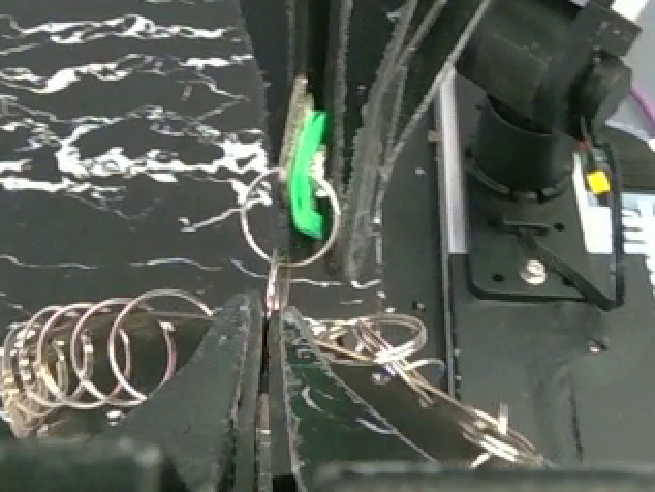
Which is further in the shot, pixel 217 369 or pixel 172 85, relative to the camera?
pixel 172 85

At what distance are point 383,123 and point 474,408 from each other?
1.014 feet

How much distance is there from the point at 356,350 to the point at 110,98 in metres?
0.263

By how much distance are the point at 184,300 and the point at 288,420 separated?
38.8 centimetres

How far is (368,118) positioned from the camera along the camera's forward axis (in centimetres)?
14.2

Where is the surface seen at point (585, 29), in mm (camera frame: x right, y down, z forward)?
(125, -105, 393)

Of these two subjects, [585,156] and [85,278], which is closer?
[85,278]

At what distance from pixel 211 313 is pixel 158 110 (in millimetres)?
173

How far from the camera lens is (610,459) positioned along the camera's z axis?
416 mm

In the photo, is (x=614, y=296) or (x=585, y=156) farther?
(x=585, y=156)

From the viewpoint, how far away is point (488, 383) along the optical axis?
17.36 inches

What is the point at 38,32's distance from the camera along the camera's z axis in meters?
0.607

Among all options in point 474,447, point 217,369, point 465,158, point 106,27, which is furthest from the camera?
point 106,27

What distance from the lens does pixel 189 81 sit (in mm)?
578

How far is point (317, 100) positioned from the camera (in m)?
0.144

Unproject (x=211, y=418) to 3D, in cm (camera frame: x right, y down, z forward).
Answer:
(-1.3, 1.9, 8.7)

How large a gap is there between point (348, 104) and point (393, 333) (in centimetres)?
33.3

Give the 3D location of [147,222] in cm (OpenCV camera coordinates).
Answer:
(-11.3, -1.5, 50.1)

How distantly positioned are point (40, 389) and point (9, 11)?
34.3 cm

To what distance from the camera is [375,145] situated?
0.490 ft

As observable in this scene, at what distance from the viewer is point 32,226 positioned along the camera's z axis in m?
0.496

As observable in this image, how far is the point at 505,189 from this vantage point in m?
0.500

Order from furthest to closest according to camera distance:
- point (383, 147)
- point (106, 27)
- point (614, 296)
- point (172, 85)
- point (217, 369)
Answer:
point (106, 27) > point (172, 85) > point (614, 296) > point (383, 147) > point (217, 369)
